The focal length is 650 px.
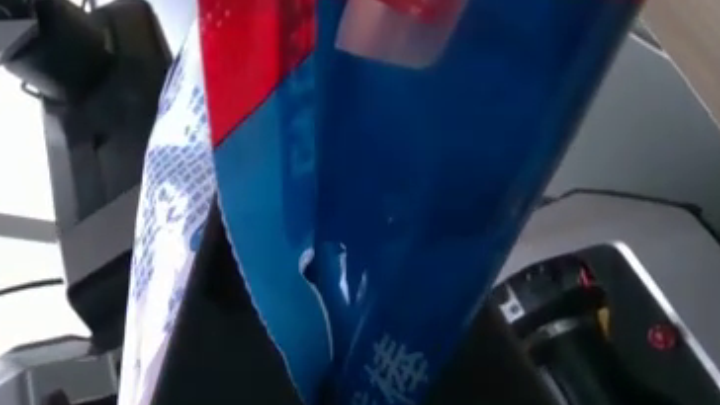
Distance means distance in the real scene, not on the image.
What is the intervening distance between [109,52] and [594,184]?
834mm

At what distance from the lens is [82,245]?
0.53 metres

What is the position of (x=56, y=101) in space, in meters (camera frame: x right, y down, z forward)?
(-0.278, -0.092, 0.553)

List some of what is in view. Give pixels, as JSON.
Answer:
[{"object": "pouch", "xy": [450, 95]}]

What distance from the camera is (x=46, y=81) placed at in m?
0.52

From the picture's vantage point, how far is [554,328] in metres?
1.11

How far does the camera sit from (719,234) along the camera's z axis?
1003 millimetres

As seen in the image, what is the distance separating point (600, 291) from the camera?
108.1 cm

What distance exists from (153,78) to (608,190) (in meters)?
0.80

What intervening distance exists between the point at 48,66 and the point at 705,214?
0.91m

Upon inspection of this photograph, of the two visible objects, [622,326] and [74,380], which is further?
[622,326]

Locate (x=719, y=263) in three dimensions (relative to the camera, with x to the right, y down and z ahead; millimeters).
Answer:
(488, 81, 992)

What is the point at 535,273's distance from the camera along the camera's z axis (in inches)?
44.18

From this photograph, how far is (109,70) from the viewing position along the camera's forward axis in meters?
0.55

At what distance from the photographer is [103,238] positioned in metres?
0.52

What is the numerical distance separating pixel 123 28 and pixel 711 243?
2.806ft
